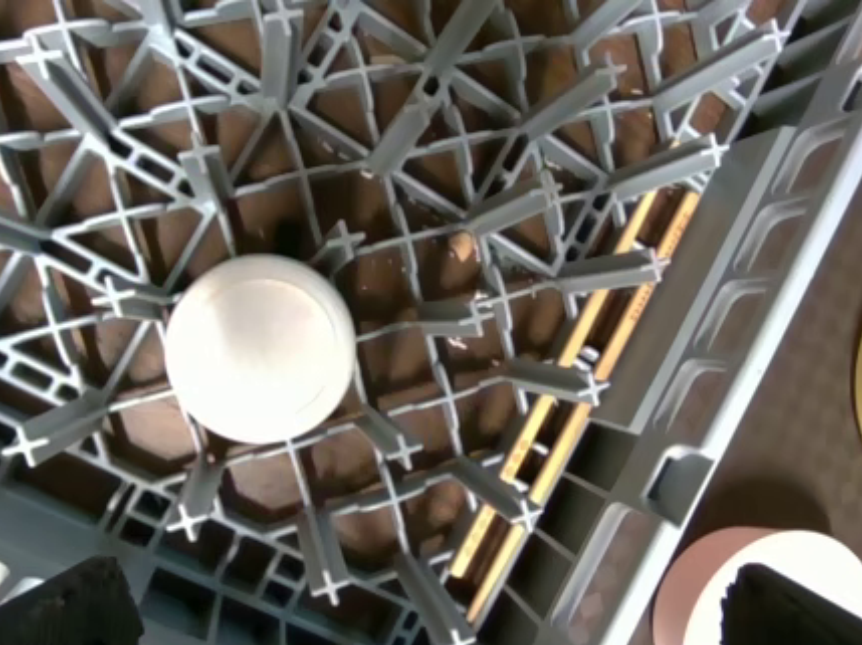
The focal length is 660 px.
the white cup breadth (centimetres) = 6
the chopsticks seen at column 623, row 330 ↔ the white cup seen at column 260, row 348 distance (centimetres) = 20
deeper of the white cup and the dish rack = dish rack
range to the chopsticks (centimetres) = 33
